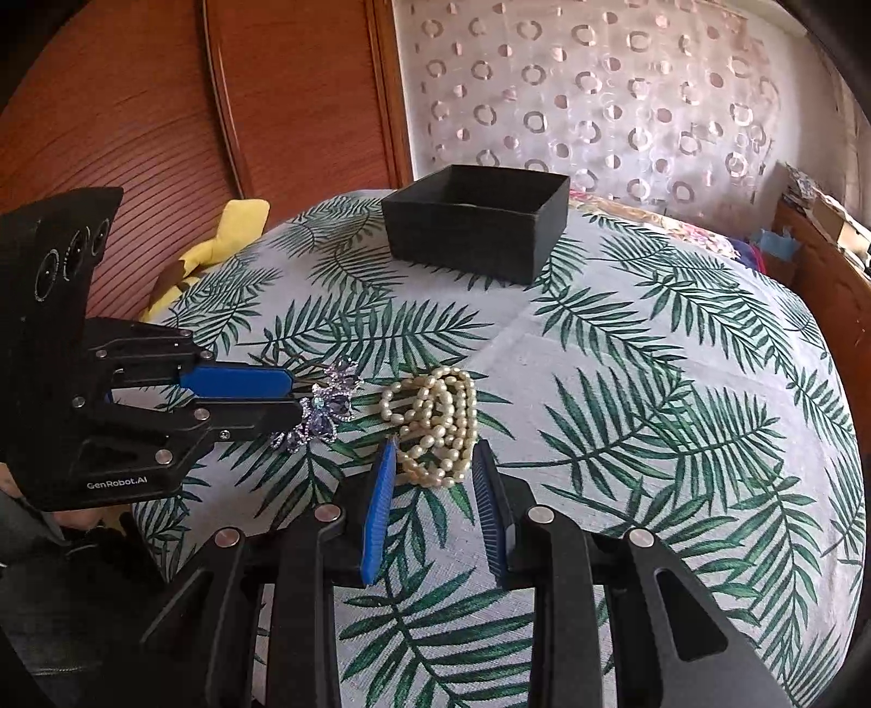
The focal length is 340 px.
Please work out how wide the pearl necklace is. 1.5 inches
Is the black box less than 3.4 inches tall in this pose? yes
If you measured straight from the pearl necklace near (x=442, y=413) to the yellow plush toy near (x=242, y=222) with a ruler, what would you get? 25.8 inches
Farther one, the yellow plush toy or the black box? the yellow plush toy
